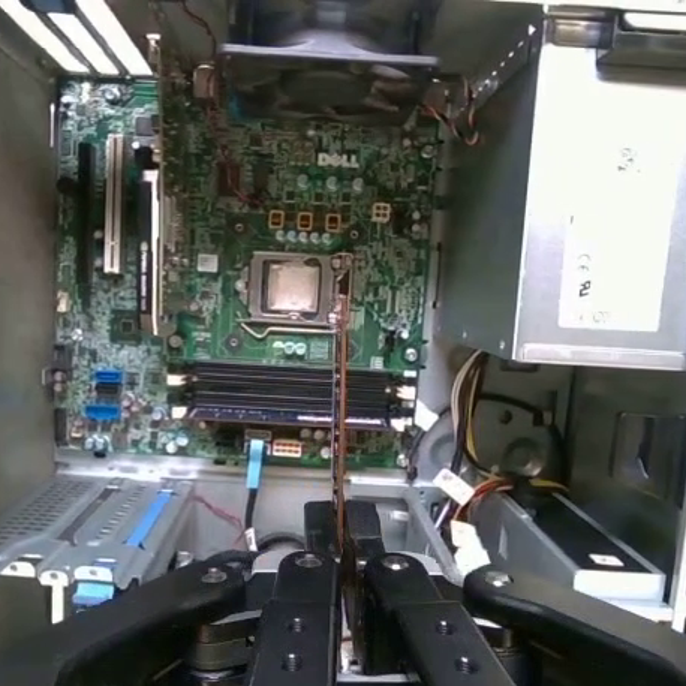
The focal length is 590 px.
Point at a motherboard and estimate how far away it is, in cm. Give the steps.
Location: (213, 223)
Opposite edges: (57, 256), (426, 279)
Apparent size = √((426 - 57)² + (279 - 256)²) = 370 px
Physical size ≈ 24.3 cm
Distance from the camera = focal length · physical size / apparent size = 590 · 24.3 / 370 = 38.7 cm
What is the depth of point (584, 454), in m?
0.379
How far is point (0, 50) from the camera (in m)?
0.311
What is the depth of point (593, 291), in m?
0.248
